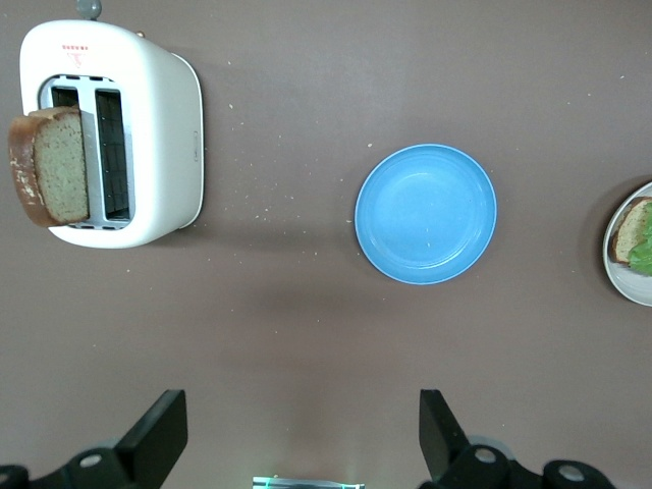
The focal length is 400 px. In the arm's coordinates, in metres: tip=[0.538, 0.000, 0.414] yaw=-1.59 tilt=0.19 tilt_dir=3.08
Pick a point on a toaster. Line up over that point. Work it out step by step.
Toaster: at (137, 92)
Where the gripper would land: (324, 213)
Offset right in the picture ≈ -0.175 m
Offset up in the picture ≈ 0.152 m
Picture right, in the arm's axes = (cos(yaw), sin(yaw)) = (cos(-1.59), sin(-1.59)) = (-0.019, -1.000)
Picture up, in the arm's axes = (-sin(yaw), cos(yaw)) = (1.000, -0.019)
Move = offset right × picture right + offset up × picture up = -0.175 × (-0.019, -1.000) + 0.152 × (1.000, -0.019) = (0.155, 0.172) m
Target = tip + move = (0.538, 0.000) + (0.155, 0.172) = (0.693, 0.172) m
Distance to move = √(0.155² + 0.172²) = 0.232 m
Already lined up (within 0.02 m)? 0.232 ≥ 0.02, so no
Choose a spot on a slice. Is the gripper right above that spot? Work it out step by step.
Slice: at (46, 138)
Where the gripper would land: (324, 213)
Offset right in the picture ≈ -0.234 m
Offset up in the picture ≈ 0.110 m
Picture right, in the arm's axes = (cos(yaw), sin(yaw)) = (cos(-1.59), sin(-1.59)) = (-0.019, -1.000)
Picture up, in the arm's axes = (-sin(yaw), cos(yaw)) = (1.000, -0.019)
Move = offset right × picture right + offset up × picture up = -0.234 × (-0.019, -1.000) + 0.110 × (1.000, -0.019) = (0.114, 0.232) m
Target = tip + move = (0.538, 0.000) + (0.114, 0.232) = (0.652, 0.232) m
Distance to move = √(0.114² + 0.232²) = 0.258 m
Lined up (within 0.02 m)? 0.258 ≥ 0.02, so no
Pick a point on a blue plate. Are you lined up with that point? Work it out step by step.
Blue plate: at (426, 211)
Where the gripper would land: (324, 213)
Offset right in the picture ≈ 0.146 m
Offset up in the picture ≈ 0.001 m
Picture right, in the arm's axes = (cos(yaw), sin(yaw)) = (cos(-1.59), sin(-1.59)) = (-0.019, -1.000)
Picture up, in the arm's axes = (-sin(yaw), cos(yaw)) = (1.000, -0.019)
Move = offset right × picture right + offset up × picture up = 0.146 × (-0.019, -1.000) + 0.001 × (1.000, -0.019) = (-0.002, -0.146) m
Target = tip + move = (0.538, 0.000) + (-0.002, -0.146) = (0.536, -0.146) m
Distance to move = √((-0.002)² + (-0.146)²) = 0.146 m
Lined up (within 0.02 m)? 0.146 ≥ 0.02, so no
